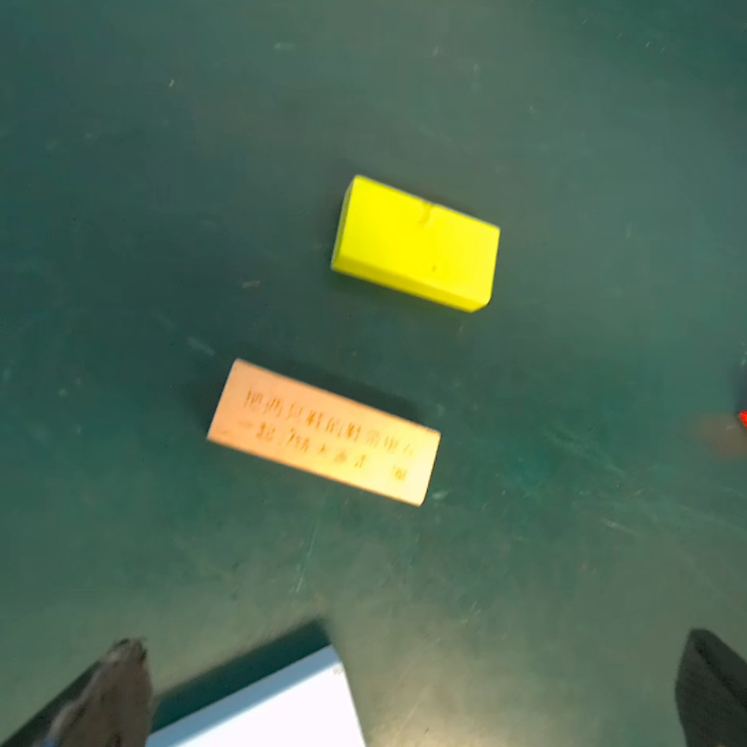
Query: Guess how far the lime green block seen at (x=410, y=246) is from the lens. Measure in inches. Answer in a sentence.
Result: The range from the camera to the lime green block seen at (x=410, y=246) is 7 in.
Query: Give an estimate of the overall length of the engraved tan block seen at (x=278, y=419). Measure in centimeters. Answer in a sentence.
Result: Tip to tip, the engraved tan block seen at (x=278, y=419) measures about 7 cm.
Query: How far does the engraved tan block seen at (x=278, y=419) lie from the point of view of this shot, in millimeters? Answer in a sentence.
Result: The distance between the lens and the engraved tan block seen at (x=278, y=419) is 169 mm.
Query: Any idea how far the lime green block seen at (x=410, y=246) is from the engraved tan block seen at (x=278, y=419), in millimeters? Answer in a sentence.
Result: From the lime green block seen at (x=410, y=246) to the engraved tan block seen at (x=278, y=419) it is 70 mm.
